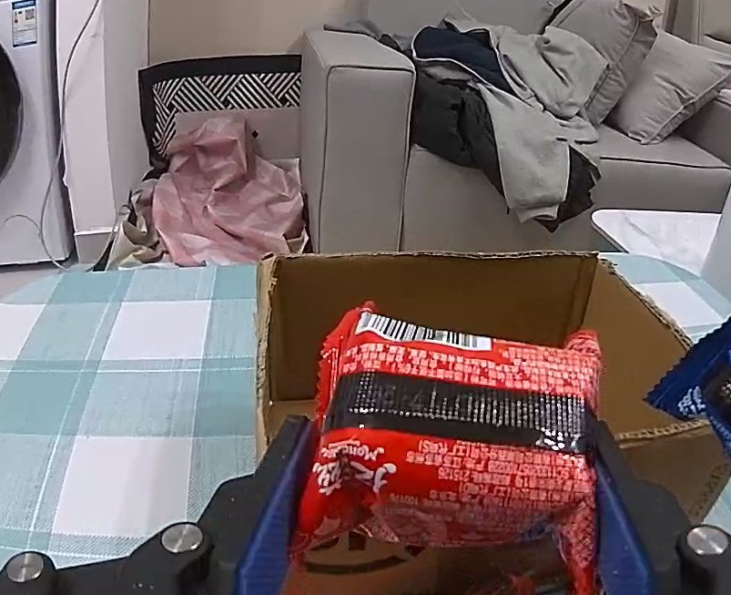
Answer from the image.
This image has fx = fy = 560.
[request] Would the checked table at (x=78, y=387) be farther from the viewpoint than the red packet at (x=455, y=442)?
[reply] Yep
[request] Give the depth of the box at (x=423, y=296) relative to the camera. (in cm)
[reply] Roughly 37.2 cm
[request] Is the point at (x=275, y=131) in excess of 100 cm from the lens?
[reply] Yep
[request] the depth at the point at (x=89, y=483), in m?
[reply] Roughly 0.336 m
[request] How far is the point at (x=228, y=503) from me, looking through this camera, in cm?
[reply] Roughly 8.5 cm
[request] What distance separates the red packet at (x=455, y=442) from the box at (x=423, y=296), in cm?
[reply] Roughly 28.4 cm
